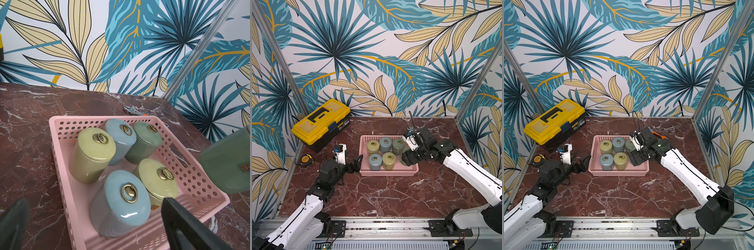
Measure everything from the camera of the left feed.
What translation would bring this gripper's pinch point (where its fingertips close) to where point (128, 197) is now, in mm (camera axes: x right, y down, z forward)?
(23, 50, 121)

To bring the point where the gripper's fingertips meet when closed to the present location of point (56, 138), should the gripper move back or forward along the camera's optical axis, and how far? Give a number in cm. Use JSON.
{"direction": "forward", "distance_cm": 14.1}

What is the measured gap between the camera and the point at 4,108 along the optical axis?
312mm

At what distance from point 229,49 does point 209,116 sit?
11.31 inches

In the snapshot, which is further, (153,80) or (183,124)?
(153,80)

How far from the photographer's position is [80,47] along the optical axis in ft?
1.572

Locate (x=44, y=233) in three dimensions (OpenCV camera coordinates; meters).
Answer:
(-0.128, 0.162, 0.202)

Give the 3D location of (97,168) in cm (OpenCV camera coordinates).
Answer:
(-5.4, 7.7, 26.1)

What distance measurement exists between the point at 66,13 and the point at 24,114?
31.1 cm

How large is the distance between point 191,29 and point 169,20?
154 mm

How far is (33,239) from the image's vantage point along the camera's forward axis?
0.189 metres

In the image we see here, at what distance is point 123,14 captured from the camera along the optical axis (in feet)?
1.636

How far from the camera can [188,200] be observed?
0.406 meters

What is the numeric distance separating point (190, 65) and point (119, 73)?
43.0 cm

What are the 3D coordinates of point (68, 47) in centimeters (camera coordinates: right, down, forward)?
(-19.8, -25.3, 45.2)

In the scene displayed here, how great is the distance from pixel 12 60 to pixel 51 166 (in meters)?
0.352

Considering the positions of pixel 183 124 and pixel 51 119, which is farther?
pixel 183 124

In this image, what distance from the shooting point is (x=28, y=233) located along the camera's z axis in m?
0.189

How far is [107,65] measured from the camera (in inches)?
23.30

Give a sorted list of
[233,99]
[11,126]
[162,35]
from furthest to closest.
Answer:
[233,99] > [162,35] > [11,126]

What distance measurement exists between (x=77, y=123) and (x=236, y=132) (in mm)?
288

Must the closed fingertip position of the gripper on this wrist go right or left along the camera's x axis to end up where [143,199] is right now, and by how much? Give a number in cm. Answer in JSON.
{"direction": "right", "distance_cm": 4.6}

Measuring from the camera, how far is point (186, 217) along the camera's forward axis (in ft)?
0.267

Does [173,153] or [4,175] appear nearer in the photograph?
[4,175]

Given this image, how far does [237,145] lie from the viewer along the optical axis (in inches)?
10.02

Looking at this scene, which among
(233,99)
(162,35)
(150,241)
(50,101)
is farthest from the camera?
(233,99)

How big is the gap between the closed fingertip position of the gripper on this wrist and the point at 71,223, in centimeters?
10.5
